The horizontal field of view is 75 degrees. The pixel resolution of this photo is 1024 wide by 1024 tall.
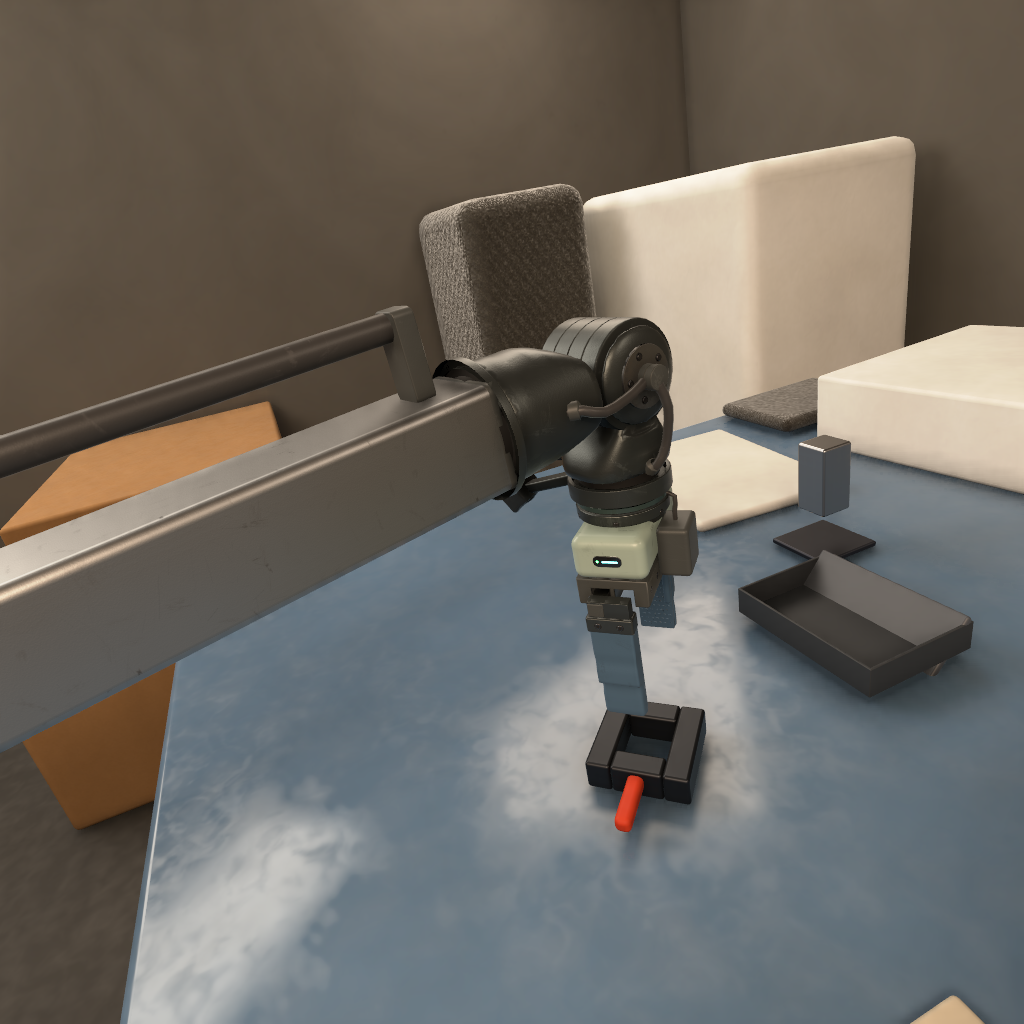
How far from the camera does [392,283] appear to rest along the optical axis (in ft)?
7.394

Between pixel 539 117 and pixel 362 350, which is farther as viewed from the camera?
pixel 539 117

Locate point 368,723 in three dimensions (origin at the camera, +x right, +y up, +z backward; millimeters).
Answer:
(-156, -230, -718)

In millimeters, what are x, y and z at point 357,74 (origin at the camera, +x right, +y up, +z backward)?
(-475, 1345, -2026)

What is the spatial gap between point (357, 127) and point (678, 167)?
1.203 m

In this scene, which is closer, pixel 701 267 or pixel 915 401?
pixel 915 401

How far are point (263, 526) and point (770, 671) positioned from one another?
56.9cm

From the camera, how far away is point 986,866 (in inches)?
18.17

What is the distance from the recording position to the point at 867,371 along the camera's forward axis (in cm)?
113.5

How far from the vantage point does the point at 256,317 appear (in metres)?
2.132

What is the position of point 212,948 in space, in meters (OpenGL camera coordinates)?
(-0.230, -0.336, -0.507)

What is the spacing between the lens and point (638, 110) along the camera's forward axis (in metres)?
2.380

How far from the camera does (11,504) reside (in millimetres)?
2042

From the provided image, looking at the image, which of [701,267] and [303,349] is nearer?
[303,349]

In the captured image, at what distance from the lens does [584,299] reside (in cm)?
201.8

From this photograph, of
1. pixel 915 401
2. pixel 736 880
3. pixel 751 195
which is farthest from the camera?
pixel 751 195

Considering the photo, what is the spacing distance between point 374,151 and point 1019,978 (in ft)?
7.724

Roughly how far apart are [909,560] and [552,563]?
1.517 ft

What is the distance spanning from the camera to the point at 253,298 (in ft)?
6.929

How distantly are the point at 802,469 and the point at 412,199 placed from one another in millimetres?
1813

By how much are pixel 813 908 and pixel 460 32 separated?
2.460 meters

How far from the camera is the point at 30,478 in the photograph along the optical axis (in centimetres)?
203.9

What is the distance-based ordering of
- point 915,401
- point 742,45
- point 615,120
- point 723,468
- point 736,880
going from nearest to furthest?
point 736,880
point 915,401
point 723,468
point 742,45
point 615,120
